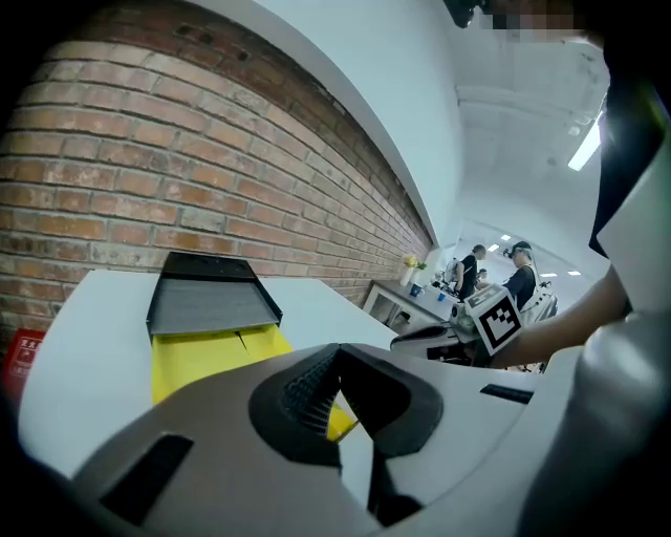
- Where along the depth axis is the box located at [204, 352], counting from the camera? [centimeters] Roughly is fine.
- 19 centimeters
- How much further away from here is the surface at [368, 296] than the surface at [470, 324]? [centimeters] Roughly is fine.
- 109 centimeters
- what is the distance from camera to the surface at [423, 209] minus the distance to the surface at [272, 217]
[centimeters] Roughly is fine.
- 66 centimeters
